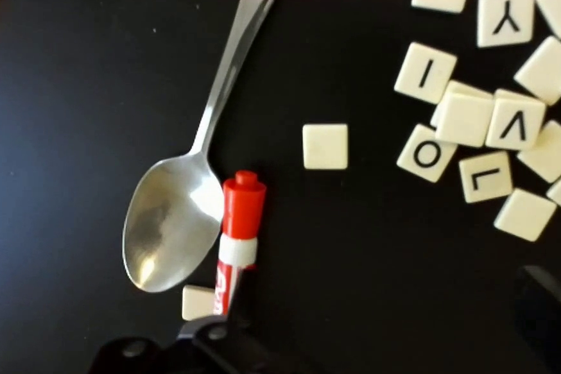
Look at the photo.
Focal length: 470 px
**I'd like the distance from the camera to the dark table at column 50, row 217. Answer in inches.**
9.1 in

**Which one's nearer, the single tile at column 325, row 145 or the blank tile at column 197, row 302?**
the single tile

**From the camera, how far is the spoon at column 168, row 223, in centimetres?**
21.3 cm

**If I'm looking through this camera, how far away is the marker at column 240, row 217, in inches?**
7.9 in

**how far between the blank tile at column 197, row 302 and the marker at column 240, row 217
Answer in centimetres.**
5.9 cm

